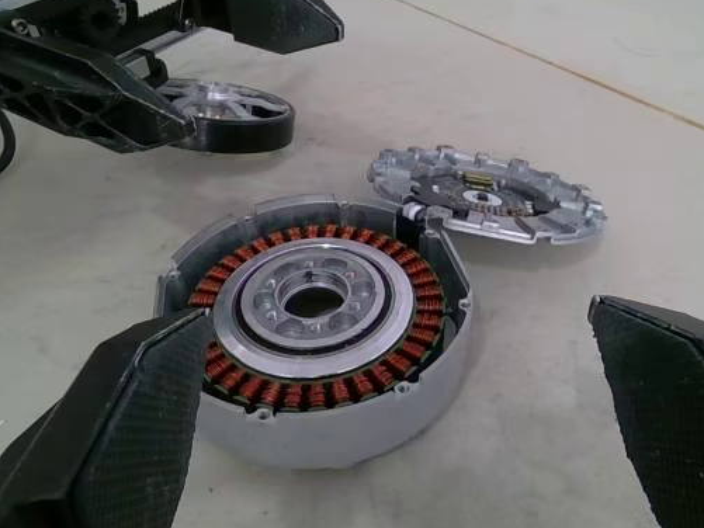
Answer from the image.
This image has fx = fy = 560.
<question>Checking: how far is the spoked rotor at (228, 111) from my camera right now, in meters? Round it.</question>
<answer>Its depth is about 0.25 m.</answer>
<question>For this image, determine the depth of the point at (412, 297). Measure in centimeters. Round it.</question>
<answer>Approximately 16 cm.</answer>
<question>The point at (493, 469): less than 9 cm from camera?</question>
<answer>No</answer>
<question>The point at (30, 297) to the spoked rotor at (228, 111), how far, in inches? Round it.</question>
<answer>I'd say 5 in.</answer>
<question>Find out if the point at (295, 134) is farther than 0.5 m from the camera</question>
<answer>No</answer>
